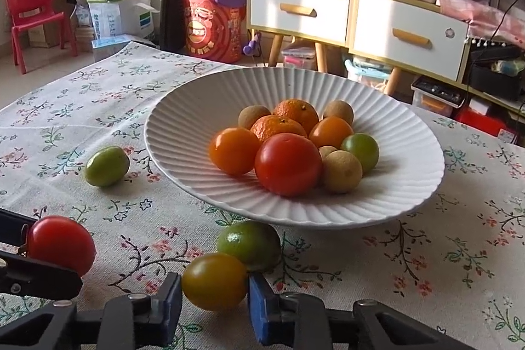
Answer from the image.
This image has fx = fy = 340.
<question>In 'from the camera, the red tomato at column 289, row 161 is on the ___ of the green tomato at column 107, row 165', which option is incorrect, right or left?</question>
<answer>Left.</answer>
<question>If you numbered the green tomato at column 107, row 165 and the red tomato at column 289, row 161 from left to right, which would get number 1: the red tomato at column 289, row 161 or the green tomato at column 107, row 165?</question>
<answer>The green tomato.</answer>
